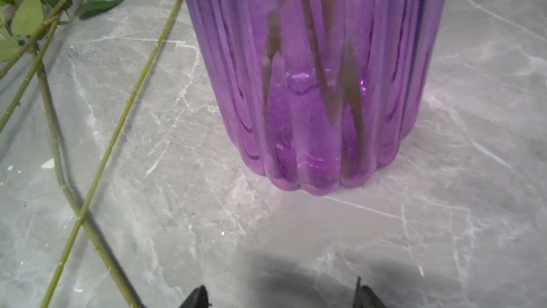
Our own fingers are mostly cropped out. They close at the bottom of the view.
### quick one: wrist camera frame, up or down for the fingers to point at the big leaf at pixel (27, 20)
up

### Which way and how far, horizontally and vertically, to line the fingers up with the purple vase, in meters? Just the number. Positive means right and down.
+0.011, -0.088

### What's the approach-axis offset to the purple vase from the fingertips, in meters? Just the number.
0.014

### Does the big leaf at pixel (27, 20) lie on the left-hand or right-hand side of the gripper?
left

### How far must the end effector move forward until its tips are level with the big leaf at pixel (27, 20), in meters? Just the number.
0.241

